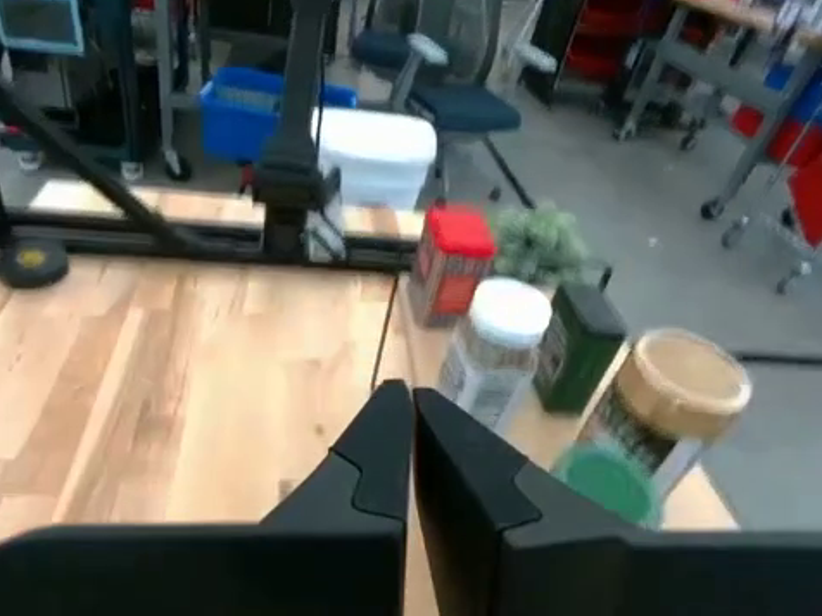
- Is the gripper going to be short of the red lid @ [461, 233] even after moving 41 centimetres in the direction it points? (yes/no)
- no
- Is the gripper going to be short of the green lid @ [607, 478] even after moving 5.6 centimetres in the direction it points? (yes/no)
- yes
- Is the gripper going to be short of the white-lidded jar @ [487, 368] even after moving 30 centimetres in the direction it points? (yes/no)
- no
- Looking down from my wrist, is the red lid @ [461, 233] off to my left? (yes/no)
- no
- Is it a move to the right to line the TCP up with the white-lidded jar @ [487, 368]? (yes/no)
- yes
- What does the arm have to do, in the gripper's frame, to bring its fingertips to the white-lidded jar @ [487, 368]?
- You'd move 6.4 centimetres to the right, 8.6 centimetres down and 19.3 centimetres forward.
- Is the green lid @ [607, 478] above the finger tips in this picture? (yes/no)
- No.
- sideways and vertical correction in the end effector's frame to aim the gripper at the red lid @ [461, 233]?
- The in-plane displacement from the gripper axis to the red lid @ [461, 233] amounts to 6.9 centimetres to the right and 3.8 centimetres down.
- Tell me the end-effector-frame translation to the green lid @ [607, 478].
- The TCP reaches the green lid @ [607, 478] after a tool-frame translation of 9.3 centimetres to the right, 9.0 centimetres down and 9.7 centimetres forward.
